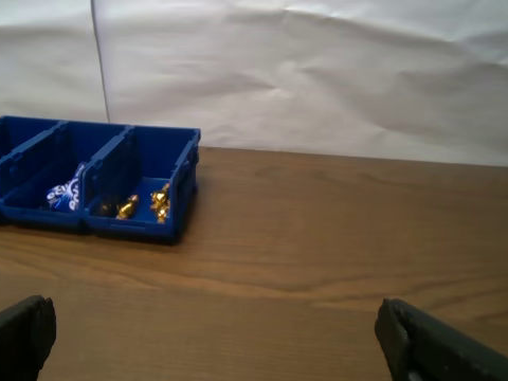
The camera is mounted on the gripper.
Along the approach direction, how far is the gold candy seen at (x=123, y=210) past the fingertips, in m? 0.284 meters ahead.
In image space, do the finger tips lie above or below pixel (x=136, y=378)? In the photo, the finger tips are above pixel (x=136, y=378).
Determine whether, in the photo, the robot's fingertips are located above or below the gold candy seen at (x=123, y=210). In the photo, the robot's fingertips are below the gold candy seen at (x=123, y=210).
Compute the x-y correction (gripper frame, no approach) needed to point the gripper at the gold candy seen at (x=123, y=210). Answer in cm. It's 12.2 centimeters to the left and 14.2 centimeters down in the gripper's frame.
